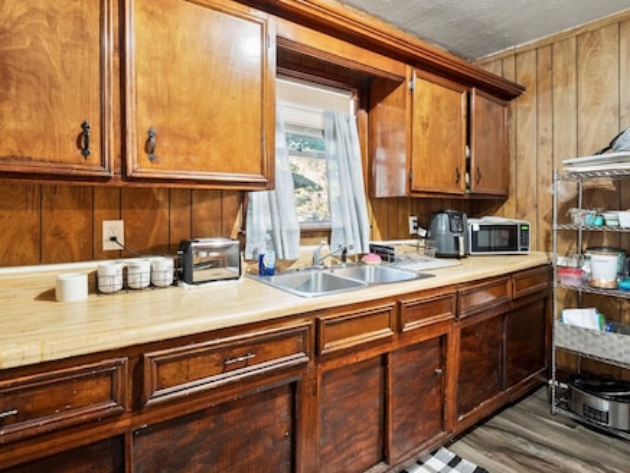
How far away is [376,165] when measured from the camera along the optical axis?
8.10 ft

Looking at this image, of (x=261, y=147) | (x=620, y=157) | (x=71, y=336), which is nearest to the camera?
(x=71, y=336)

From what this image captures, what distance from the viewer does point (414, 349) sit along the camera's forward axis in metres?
1.83

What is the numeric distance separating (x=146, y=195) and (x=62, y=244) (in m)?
0.37

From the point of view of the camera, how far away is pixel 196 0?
4.68ft

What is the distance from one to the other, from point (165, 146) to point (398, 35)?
1.44m

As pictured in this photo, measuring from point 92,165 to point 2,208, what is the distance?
1.39ft

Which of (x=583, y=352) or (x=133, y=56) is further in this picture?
(x=583, y=352)

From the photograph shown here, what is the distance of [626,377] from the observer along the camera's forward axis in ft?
8.29

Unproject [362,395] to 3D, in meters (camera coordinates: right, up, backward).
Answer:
(0.20, -0.67, -1.66)

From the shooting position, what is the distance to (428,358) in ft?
6.24

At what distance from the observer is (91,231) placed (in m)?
1.54

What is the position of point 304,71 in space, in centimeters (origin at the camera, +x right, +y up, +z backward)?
(-6, 97, -219)

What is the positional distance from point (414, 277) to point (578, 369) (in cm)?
164

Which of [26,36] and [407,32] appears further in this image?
[407,32]

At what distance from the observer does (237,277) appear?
1.73 meters

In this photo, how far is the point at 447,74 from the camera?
2475 millimetres

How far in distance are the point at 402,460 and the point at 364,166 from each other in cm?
164

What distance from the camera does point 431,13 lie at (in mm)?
2350

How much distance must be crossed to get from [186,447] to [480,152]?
253cm

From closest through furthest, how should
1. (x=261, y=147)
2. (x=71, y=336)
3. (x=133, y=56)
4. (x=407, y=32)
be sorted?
(x=71, y=336)
(x=133, y=56)
(x=261, y=147)
(x=407, y=32)

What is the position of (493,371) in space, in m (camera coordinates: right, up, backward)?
(1.03, -0.77, -2.29)

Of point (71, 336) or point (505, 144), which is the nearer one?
point (71, 336)
